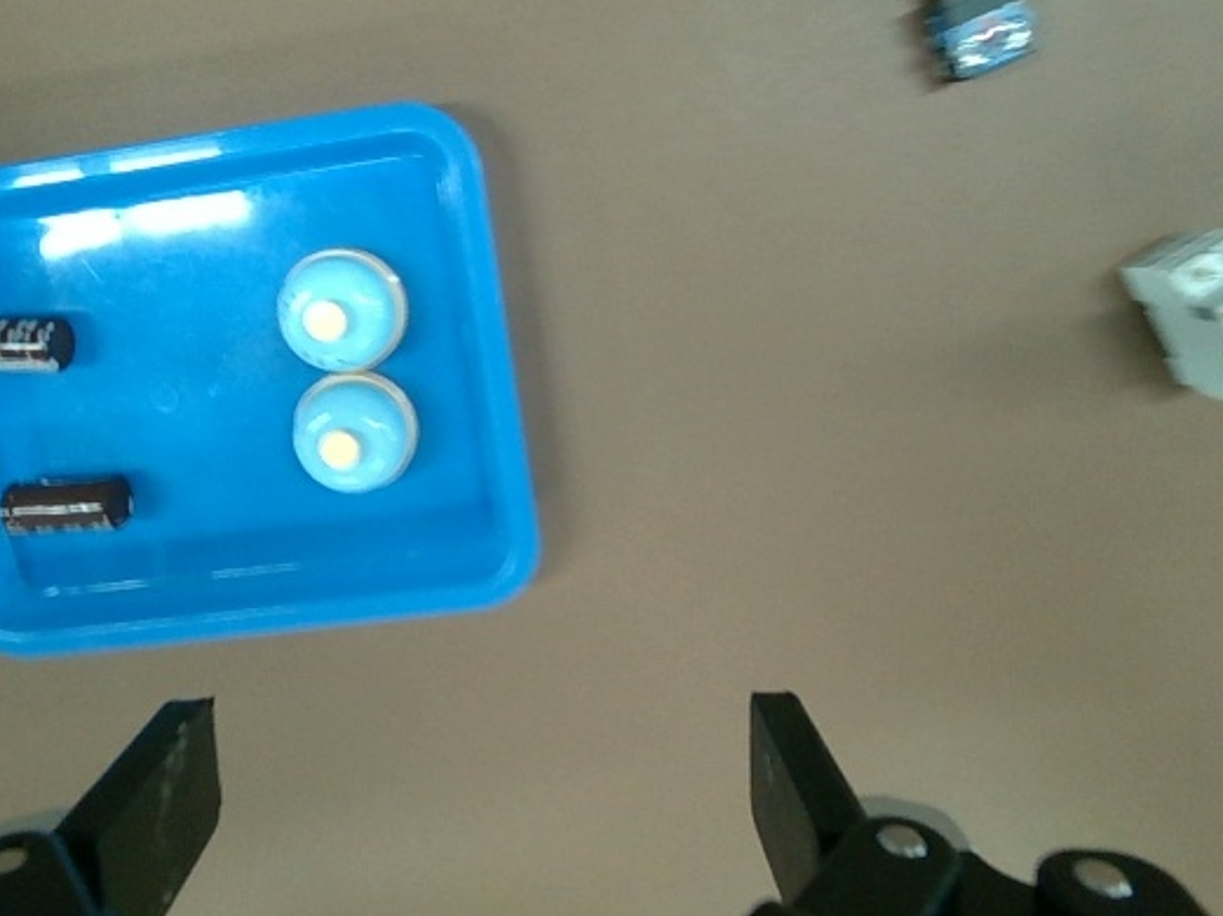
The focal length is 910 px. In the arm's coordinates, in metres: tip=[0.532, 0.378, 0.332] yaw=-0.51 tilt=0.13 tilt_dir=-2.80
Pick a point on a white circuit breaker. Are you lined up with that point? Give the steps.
White circuit breaker: at (1207, 285)
Going straight down, the gripper lands at: (569, 360)
Offset right in the picture: about 0.298 m
Offset up in the picture: about 0.045 m
Picture right, in the arm's axes = (cos(yaw), sin(yaw)) = (cos(-0.51), sin(-0.51)) = (0.873, -0.488)
Picture up, in the arm's axes = (-sin(yaw), cos(yaw)) = (0.488, 0.873)
Move = offset right * picture right + offset up * picture up = 0.298 * (0.873, -0.488) + 0.045 * (0.488, 0.873) = (0.282, -0.106) m
Goal = tip + move = (0.532, 0.378) + (0.282, -0.106) = (0.814, 0.272) m
Length of the move = sqrt(0.282^2 + (-0.106)^2) = 0.301 m
Lined up (within 0.02 m)? 0.301 >= 0.02, so no
